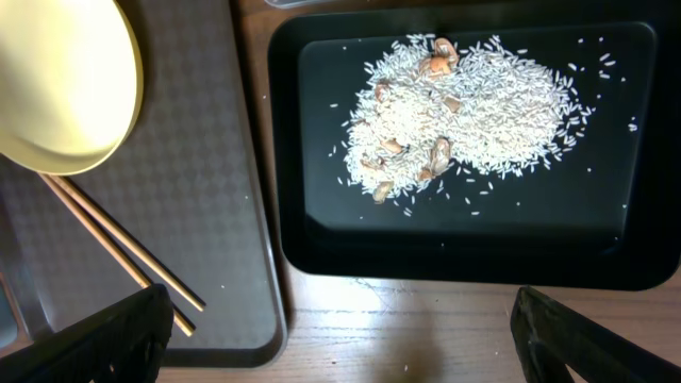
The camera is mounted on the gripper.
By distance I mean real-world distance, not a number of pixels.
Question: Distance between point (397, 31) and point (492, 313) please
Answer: 243 mm

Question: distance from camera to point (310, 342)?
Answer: 333 mm

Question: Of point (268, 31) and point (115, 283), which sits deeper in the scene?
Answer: point (115, 283)

